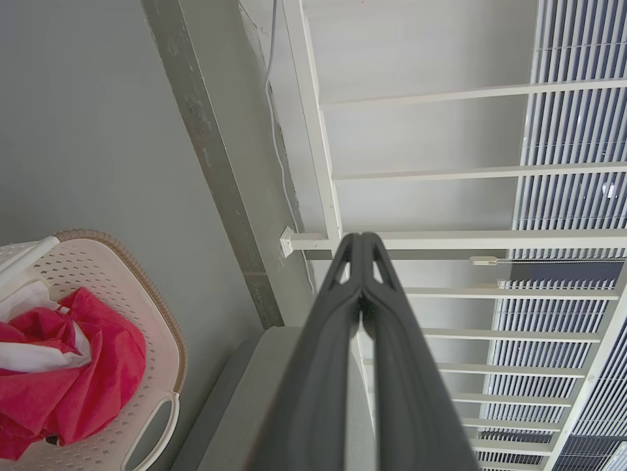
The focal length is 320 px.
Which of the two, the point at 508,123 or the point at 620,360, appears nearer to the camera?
the point at 508,123

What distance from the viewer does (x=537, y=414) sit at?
1220 mm

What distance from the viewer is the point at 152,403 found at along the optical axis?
470mm

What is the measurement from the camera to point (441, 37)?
2.642 ft

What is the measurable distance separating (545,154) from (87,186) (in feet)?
3.22

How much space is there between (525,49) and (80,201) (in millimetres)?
1039

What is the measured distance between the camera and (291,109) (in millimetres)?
1000

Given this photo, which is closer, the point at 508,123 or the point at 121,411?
the point at 121,411

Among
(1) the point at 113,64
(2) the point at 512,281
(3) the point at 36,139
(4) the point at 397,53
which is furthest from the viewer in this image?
(2) the point at 512,281

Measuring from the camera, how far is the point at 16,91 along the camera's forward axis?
0.42m

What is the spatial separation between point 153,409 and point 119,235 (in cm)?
27.8

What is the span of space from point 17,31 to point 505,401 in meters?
1.65

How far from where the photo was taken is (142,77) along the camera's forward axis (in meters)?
0.60

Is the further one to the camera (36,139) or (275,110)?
(275,110)

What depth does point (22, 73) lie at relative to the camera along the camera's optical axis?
42.4cm

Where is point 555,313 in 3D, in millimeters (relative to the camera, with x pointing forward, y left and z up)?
(1008, -825, -269)

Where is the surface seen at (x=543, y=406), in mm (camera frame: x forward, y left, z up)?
(1178, -911, -685)

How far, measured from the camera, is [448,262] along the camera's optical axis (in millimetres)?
1105

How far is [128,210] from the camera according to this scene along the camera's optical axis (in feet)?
1.91

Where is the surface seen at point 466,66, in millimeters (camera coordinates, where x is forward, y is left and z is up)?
(827, -421, 470)

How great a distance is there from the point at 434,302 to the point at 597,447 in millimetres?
1147

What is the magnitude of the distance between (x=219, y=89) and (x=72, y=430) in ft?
2.05

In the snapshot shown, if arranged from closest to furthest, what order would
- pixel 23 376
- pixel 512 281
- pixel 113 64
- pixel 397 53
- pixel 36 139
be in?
pixel 23 376 < pixel 36 139 < pixel 113 64 < pixel 397 53 < pixel 512 281
